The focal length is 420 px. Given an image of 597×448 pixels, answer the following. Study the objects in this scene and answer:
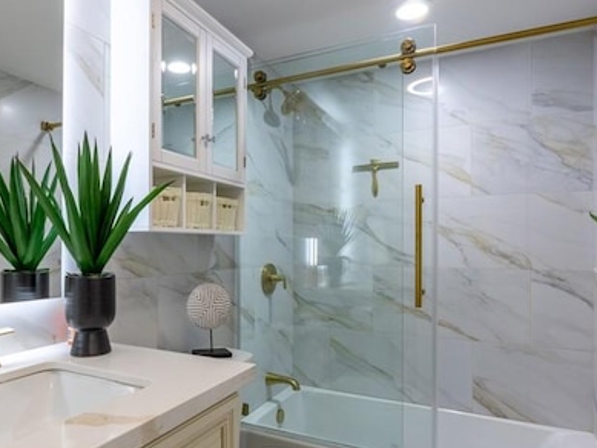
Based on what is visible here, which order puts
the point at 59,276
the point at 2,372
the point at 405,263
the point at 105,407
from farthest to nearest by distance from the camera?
1. the point at 405,263
2. the point at 59,276
3. the point at 2,372
4. the point at 105,407

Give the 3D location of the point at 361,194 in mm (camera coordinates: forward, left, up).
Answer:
(2207, -313, 147)

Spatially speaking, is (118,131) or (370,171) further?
(370,171)

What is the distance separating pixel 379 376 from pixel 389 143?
3.90ft

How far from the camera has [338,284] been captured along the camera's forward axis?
2.25 m

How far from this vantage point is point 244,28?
217 cm

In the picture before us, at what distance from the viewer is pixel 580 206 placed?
230cm

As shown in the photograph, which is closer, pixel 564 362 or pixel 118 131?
pixel 118 131

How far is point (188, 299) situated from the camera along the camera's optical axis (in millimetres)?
1669

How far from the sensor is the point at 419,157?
8.08ft

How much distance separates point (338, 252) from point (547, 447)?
1.42 metres

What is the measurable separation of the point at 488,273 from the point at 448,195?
495mm

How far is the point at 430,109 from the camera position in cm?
233

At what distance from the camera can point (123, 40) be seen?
53.9 inches

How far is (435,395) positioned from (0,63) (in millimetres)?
2173

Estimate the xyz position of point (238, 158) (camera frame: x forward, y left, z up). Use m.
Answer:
(1.74, 0.26, 0.27)

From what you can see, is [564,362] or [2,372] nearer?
[2,372]

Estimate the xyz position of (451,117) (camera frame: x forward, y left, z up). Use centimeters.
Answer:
(256, -88, 61)

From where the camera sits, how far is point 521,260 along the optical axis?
2.38m

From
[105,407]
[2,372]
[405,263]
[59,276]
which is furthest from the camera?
[405,263]

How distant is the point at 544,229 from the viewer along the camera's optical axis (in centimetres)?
235

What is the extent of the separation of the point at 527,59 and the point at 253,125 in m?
1.52

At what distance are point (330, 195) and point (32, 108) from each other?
1471 mm
